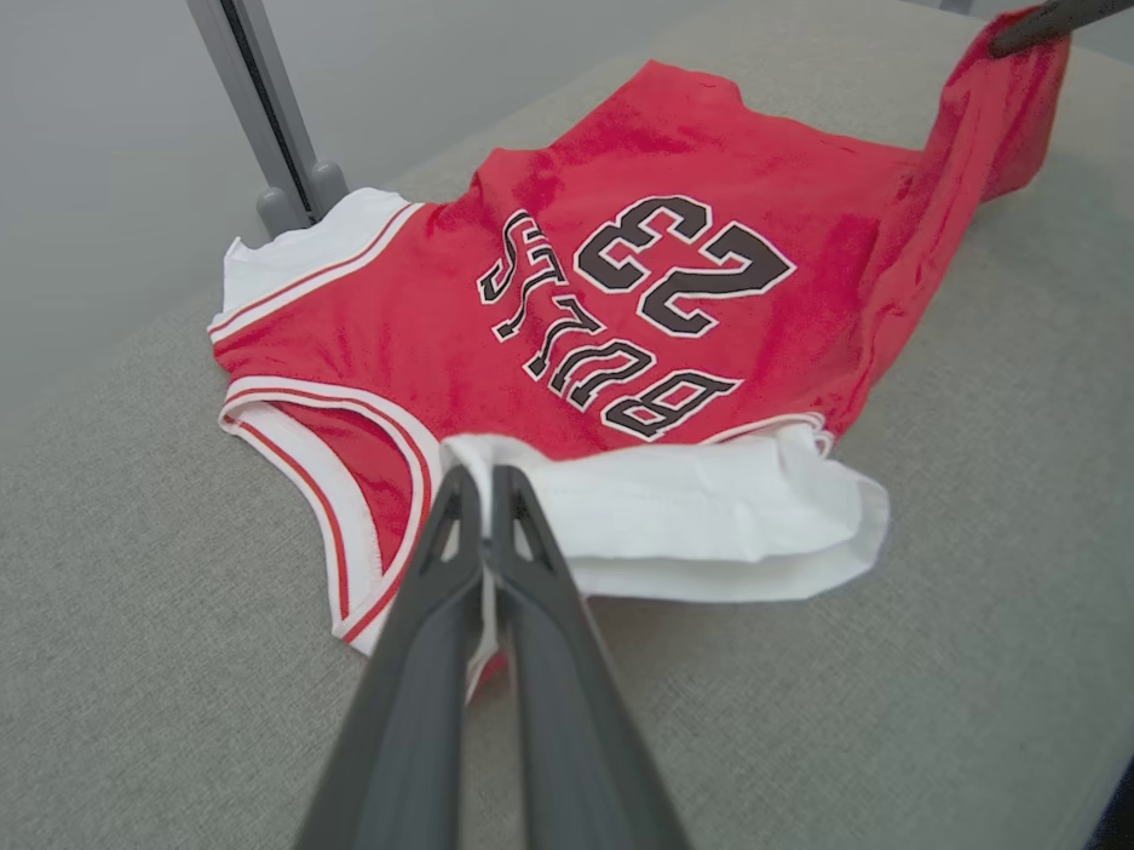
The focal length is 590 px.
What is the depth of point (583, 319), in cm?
29.0
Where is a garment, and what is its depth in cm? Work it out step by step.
Location: (667, 285)
Opposite edges: (261, 452), (1044, 148)
Span in pixels = √((1044 - 261)² + (452 - 148)²) = 840 px
Actual span ≈ 42.2 cm
Depth = focal length × actual span / span in pixels = 590 × 42.2 / 840 = 29.6 cm
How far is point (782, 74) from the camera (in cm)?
46.1
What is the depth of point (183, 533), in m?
0.265
